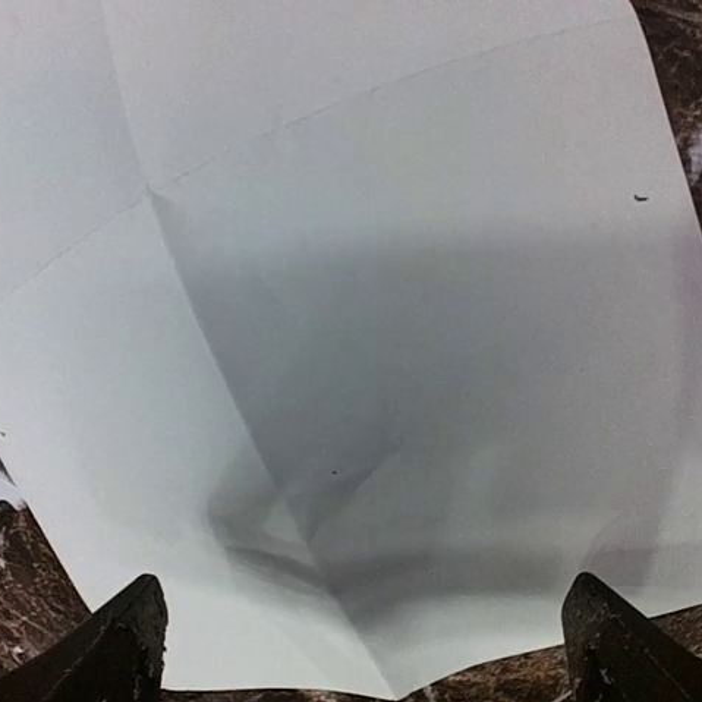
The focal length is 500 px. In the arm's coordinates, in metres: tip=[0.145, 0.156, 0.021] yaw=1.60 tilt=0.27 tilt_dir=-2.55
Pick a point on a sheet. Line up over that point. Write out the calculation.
Sheet: at (323, 293)
Where the gripper would land: (374, 569)
Error right in the picture ~ -0.010 m
Error up in the picture ~ 0.061 m
Picture right, in the arm's axes = (cos(yaw), sin(yaw)) = (cos(1.60), sin(1.60)) = (-0.029, 1.000)
Picture up, in the arm's axes = (-sin(yaw), cos(yaw)) = (-1.000, -0.029)
Move = error right * picture right + error up * picture up = -0.010 * (-0.029, 1.000) + 0.061 * (-1.000, -0.029) = (-0.061, -0.012) m
New position = tip + move = (0.145, 0.156) + (-0.061, -0.012) = (0.084, 0.144) m
Distance to move = sqrt((-0.061)**2 + (-0.012)**2) = 0.062 m
Lined up to begin with (within 0.02 m)? 0.062 >= 0.02, so no
